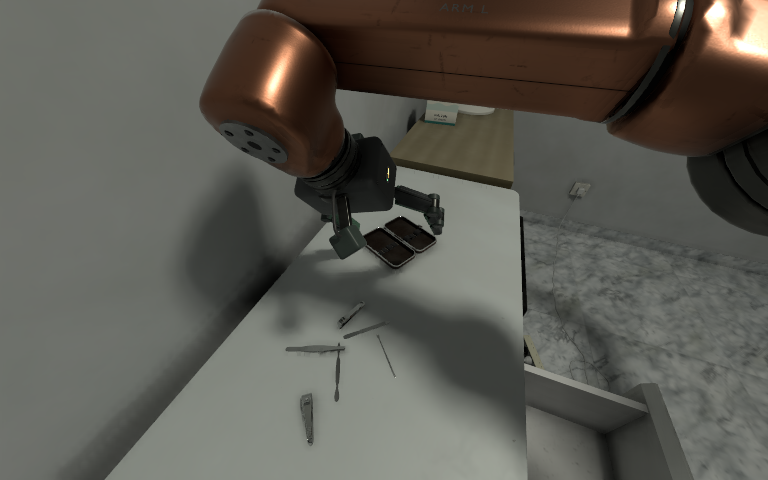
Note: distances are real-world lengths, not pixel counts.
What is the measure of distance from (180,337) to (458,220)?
53.1 centimetres

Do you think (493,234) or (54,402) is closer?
(54,402)

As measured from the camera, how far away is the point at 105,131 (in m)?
0.227

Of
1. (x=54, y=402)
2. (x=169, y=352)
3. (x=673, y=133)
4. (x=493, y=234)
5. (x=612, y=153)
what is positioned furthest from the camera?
(x=612, y=153)

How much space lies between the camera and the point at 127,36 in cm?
22.5

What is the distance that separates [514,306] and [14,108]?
22.15 inches

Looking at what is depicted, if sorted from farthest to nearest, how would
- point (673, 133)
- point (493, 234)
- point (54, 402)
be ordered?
1. point (493, 234)
2. point (54, 402)
3. point (673, 133)

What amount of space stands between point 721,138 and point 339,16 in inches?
9.32

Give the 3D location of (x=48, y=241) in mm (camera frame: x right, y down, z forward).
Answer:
(-261, 1, 212)

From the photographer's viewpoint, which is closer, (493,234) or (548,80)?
(548,80)

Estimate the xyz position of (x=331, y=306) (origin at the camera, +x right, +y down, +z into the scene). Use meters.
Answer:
(-0.082, 0.104, 0.428)

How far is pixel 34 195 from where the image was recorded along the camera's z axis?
0.199 m

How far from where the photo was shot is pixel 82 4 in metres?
0.197

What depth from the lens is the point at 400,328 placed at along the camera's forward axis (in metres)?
0.405

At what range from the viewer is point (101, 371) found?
0.273m

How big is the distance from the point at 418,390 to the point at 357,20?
37.3 centimetres

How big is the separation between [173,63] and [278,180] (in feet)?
0.676

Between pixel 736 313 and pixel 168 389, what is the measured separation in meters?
2.429

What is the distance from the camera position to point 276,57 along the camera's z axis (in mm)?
167

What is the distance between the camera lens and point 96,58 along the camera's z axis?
0.692 feet

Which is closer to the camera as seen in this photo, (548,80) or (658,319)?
(548,80)

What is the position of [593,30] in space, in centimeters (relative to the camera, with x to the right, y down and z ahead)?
(11.2, -11.2, 14.6)

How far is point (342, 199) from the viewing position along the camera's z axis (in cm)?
26.8
